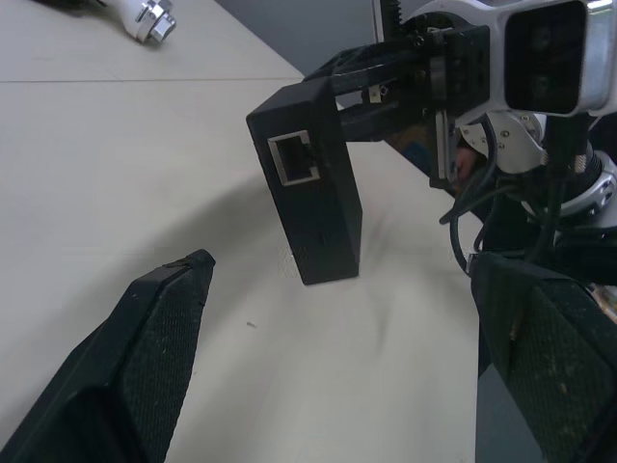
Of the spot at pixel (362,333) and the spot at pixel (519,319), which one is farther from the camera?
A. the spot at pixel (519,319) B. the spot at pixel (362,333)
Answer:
B. the spot at pixel (362,333)
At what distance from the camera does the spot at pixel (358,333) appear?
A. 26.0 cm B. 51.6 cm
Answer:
A. 26.0 cm
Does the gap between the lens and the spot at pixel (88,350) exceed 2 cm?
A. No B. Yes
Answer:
B. Yes
